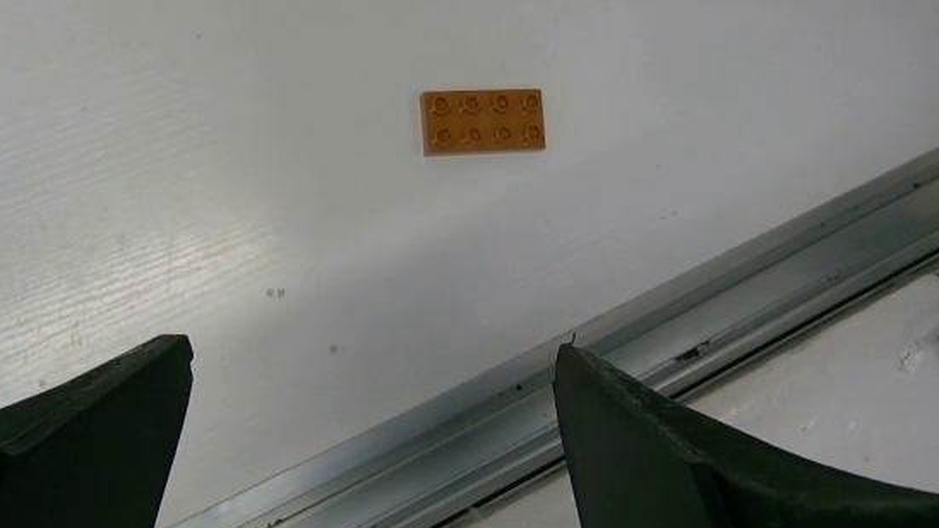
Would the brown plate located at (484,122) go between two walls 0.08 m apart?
Yep.
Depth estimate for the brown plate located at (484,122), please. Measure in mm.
Approx. 346 mm.
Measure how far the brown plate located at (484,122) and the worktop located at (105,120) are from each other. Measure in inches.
Approx. 7.3 in.
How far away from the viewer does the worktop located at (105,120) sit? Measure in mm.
Approx. 321 mm.
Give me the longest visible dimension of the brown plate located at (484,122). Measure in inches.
Approx. 2.6 in.
